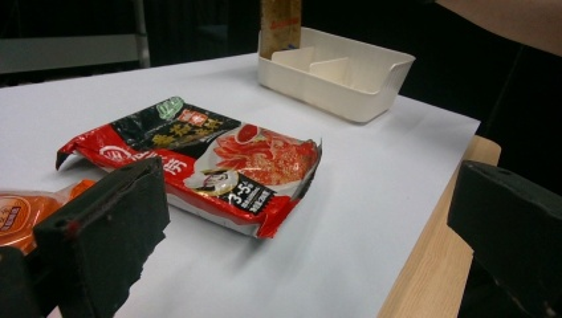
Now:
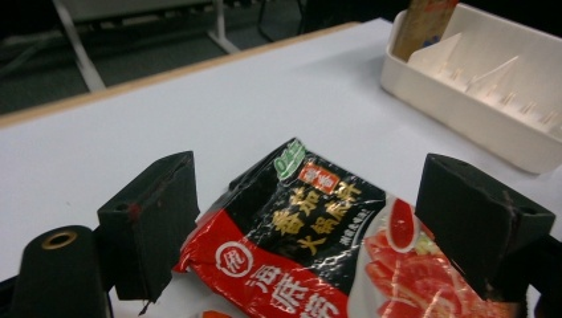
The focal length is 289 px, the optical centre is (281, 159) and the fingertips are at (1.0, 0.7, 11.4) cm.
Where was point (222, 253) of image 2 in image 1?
[106, 151]
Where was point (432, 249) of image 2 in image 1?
[263, 139]
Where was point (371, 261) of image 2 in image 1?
[219, 146]
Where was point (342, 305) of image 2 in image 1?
[191, 163]
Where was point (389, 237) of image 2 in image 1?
[236, 138]
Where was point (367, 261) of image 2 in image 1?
[216, 146]
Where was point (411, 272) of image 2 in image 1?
[245, 148]
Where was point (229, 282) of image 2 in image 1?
[109, 162]
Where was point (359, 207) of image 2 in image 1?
[220, 129]
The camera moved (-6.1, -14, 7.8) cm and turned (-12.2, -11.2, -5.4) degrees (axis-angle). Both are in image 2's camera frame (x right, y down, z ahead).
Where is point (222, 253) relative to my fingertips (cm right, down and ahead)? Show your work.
Same point in image 1: (106, 151)
Lens distortion: small
With the camera's turn undone = (106, 151) rotated by (12.2, 11.2, 5.4) degrees = (176, 78)
Parallax in y = 78 − 253 = -175 px
Pixels from centre = 78 − 159 = -81 px
Depth = (focal length × move down − pixels from centre × move ahead) ÷ parallax = (289 × (-14) − (-81) × 7.8) ÷ (-175) = (-4046 − (-631.8)) ÷ (-175) = -3414.2 ÷ (-175) = 19.5 cm
Right of the camera = (x − centre x) × depth ÷ focal length = (222 − 281) × 19.5 ÷ 289 = -4.0 cm
Down from the camera = (y − centre y) × depth ÷ focal length = (253 − 159) × 19.5 ÷ 289 = 6.3 cm
From the fingertips = (right, down, depth) − fingertips = (-4.0, 6.3, 19.5) − (1.0, 0.7, 11.4) = (-5.0, 5.6, 8.1) cm
Is that point where the fingertips would close? no
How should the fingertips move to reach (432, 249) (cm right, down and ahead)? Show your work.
Same point in image 1: (263, 139)
Lens distortion: small
With the camera's turn undone = (263, 139) rotated by (12.2, 11.2, 5.4) degrees = (325, 76)
Parallax in y = 76 − 249 = -173 px
Pixels from centre = 76 − 159 = -83 px
Depth = (focal length × move down − pixels from centre × move ahead) ÷ parallax = (289 × (-14) − (-83) × 7.8) ÷ (-173) = (-4046 − (-647.4)) ÷ (-173) = -3398.6 ÷ (-173) = 19.6 cm
Right of the camera = (x − centre x) × depth ÷ focal length = (432 − 281) × 19.6 ÷ 289 = 10.2 cm
Down from the camera = (y − centre y) × depth ÷ focal length = (249 − 159) × 19.6 ÷ 289 = 6.1 cm
From the fingertips = (right, down, depth) − fingertips = (10.2, 6.1, 19.6) − (1.0, 0.7, 11.4) = (9.2, 5.4, 8.2) cm
Is that point where the fingertips would close? no
